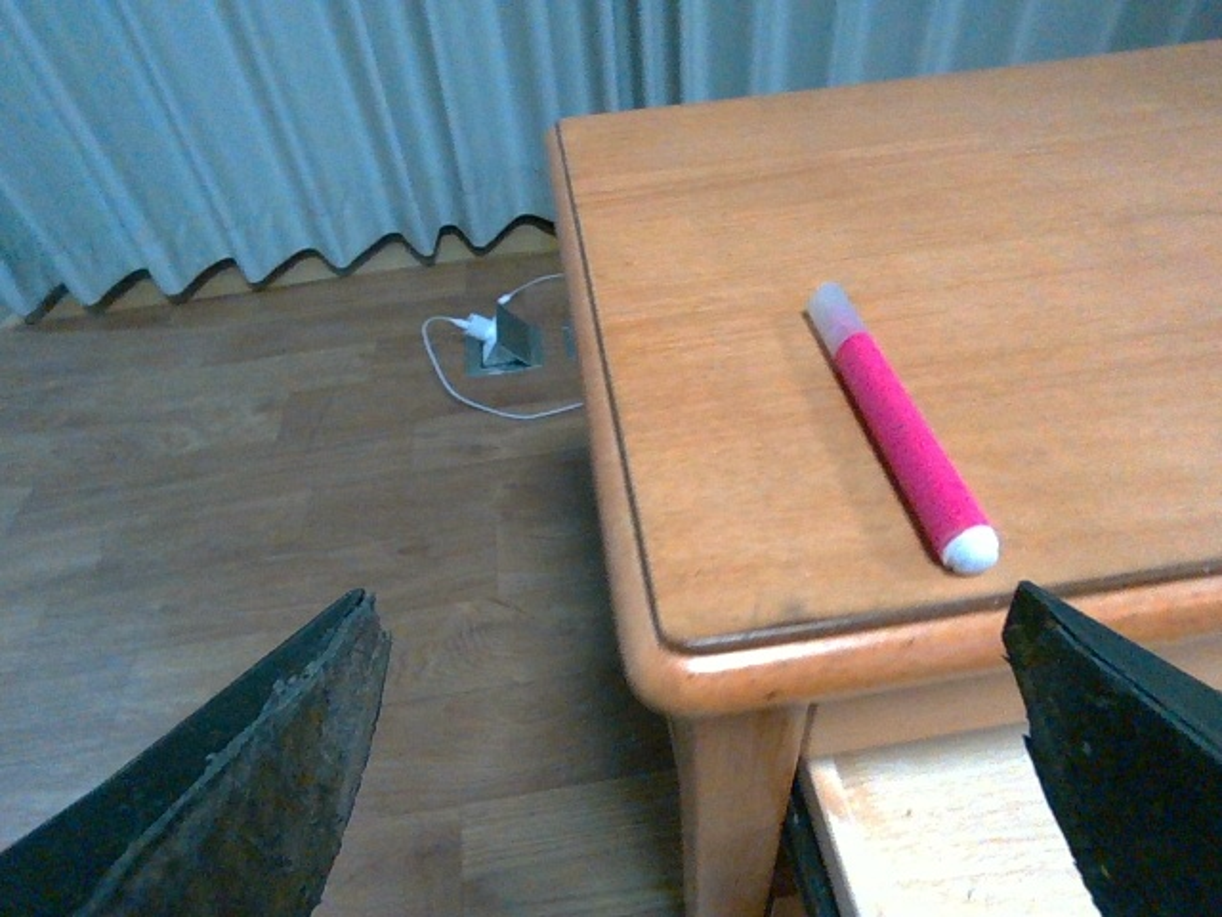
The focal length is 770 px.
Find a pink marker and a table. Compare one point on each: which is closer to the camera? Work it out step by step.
Pink marker: pixel (902, 430), depth ≈ 23.9 cm
Table: pixel (764, 172), depth ≈ 43.7 cm
Compare the depths: 23.9 < 43.7
Closer to the camera: pink marker
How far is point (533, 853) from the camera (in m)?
0.675
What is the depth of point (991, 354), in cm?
29.1
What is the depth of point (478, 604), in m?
0.881
